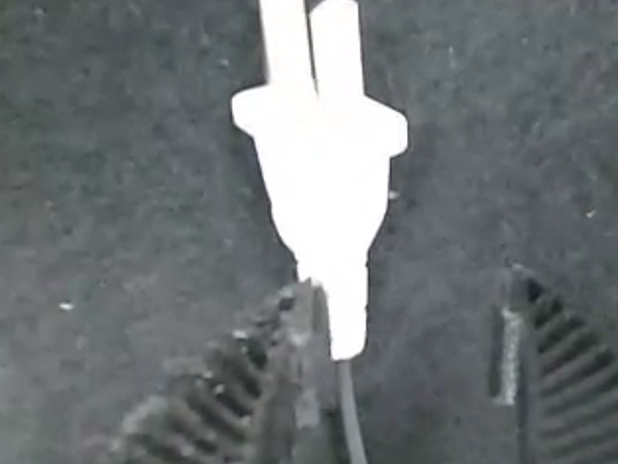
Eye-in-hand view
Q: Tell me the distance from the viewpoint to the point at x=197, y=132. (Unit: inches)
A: The depth is 5.0 inches.
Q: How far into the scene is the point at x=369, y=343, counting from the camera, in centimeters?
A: It's about 13.9 centimeters away.
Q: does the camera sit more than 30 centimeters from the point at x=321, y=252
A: no
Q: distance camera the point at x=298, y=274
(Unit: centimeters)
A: Its depth is about 13.4 centimeters.
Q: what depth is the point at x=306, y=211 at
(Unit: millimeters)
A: Estimated at 118 millimeters.
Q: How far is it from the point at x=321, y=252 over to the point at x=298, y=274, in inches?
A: Around 0.6 inches, point to point.
